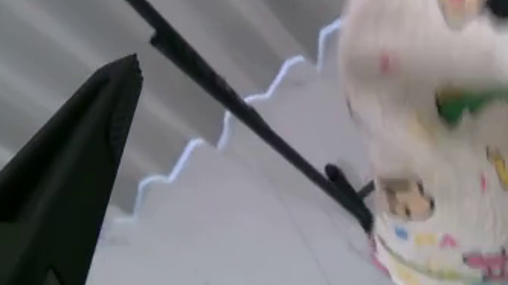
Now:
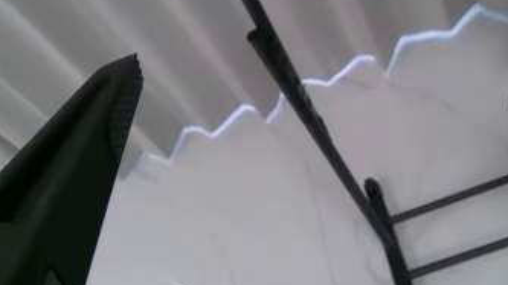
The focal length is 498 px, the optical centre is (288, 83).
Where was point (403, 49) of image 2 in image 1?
[326, 40]
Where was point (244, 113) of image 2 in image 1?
[195, 148]
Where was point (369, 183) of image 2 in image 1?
[330, 169]
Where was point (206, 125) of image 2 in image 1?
[161, 171]
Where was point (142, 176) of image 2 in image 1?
[111, 242]
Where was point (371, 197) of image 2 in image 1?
[334, 181]
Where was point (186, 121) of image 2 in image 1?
[140, 174]
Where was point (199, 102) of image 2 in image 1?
[147, 150]
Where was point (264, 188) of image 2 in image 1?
[234, 210]
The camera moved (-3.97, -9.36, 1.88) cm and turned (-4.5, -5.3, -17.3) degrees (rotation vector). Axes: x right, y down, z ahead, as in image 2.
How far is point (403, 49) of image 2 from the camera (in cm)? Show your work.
Same point in image 1: (326, 40)
Lens distortion: small
Without the rotation = (326, 40) rotated by (4.5, 5.3, 17.3) degrees = (390, 21)
Disparity in y = 21 − 49 = -28 px
Pixels from centre = 21 − 83 = -62 px
Depth = (focal length × move down − pixels from centre × move ahead) ÷ disparity = (498 × (-9.36) − (-62) × 1.88) ÷ (-28) = (-4661.28 − (-116.56)) ÷ (-28) = -4544.72 ÷ (-28) = 162.3 cm
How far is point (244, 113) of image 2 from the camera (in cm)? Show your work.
Same point in image 1: (195, 148)
Lens distortion: small
Without the rotation = (195, 148) rotated by (4.5, 5.3, 17.3) degrees = (233, 85)
Disparity in y = 85 − 113 = -28 px
Pixels from centre = 85 − 83 = 2 px
Depth = (focal length × move down − pixels from centre × move ahead) ÷ disparity = (498 × (-9.36) − 2 × 1.88) ÷ (-28) = (-4661.28 − 3.76) ÷ (-28) = -4665.04 ÷ (-28) = 166.6 cm
